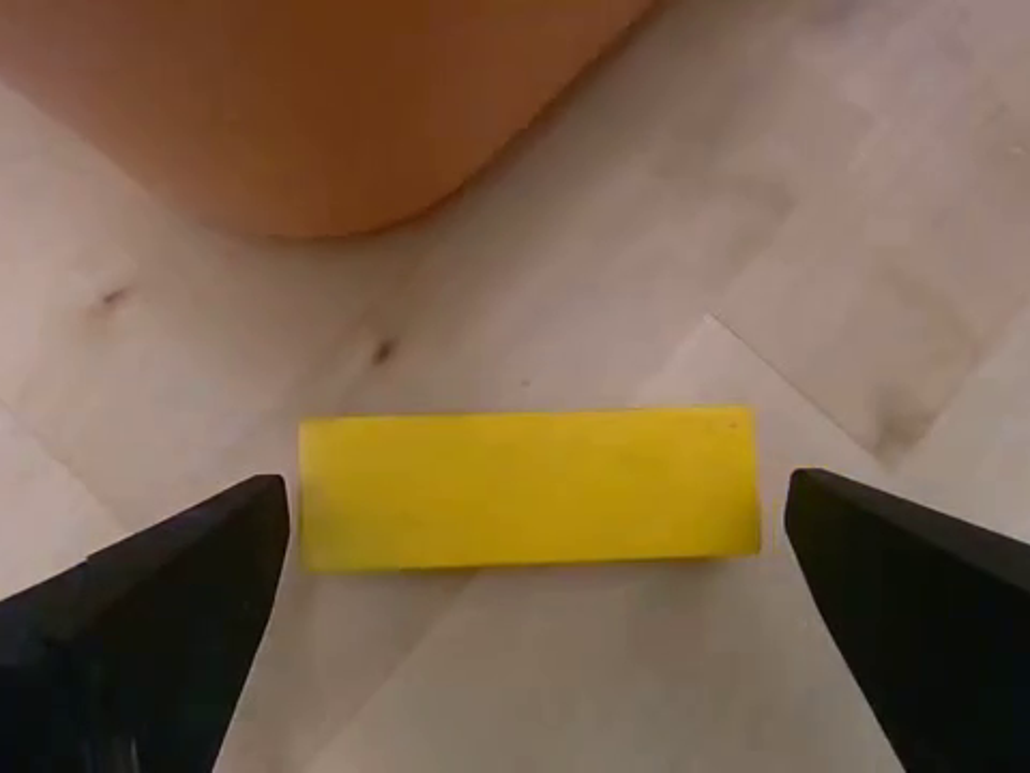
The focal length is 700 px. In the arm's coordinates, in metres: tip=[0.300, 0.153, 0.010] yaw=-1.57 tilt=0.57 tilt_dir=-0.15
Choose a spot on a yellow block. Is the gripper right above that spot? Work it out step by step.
Yellow block: pixel (528, 488)
Going straight down, the gripper lands at: (532, 515)
Gap right in the image ≈ 0.000 m
Gap up in the image ≈ 0.004 m
Image right, in the arm's axes = (cos(yaw), sin(yaw)) = (cos(-1.57), sin(-1.57)) = (0.001, -1.000)
Image up, in the arm's axes = (-sin(yaw), cos(yaw)) = (1.000, 0.001)
Move = gap right × image right + gap up × image up = 0.000 × (0.001, -1.000) + 0.004 × (1.000, 0.001) = (0.004, 0.000) m
Target = tip + move = (0.300, 0.153) + (0.004, 0.000) = (0.304, 0.153) m
Length of the move = √(0.004² + 0.000²) = 0.004 m
Lined up (within 0.02 m)? 0.004 < 0.02, so yes
